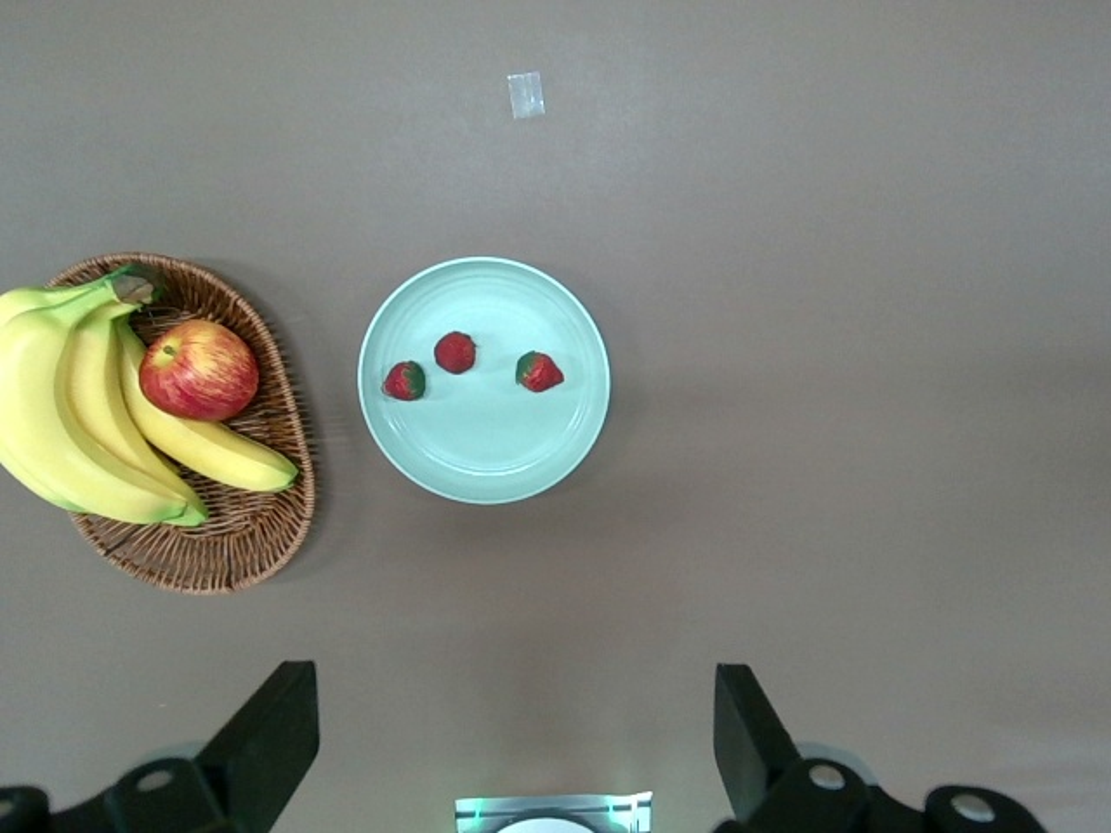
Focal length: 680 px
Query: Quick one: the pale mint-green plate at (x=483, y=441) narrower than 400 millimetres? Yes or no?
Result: yes
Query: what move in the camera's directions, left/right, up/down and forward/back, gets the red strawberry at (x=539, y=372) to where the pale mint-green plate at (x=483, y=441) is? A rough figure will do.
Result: left 48 millimetres, down 54 millimetres, forward 45 millimetres
